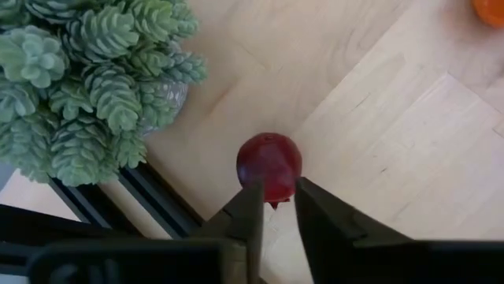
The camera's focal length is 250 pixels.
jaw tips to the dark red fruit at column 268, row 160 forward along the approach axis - 5.2 cm
